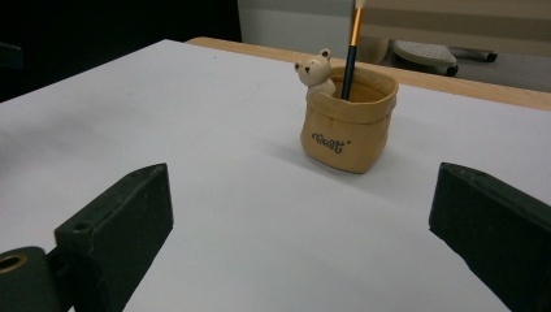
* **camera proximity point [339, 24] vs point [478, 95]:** Point [478, 95].
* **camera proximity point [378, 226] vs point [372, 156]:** Point [378, 226].
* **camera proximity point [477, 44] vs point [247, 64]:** Point [247, 64].
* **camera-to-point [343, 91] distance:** 0.25m.
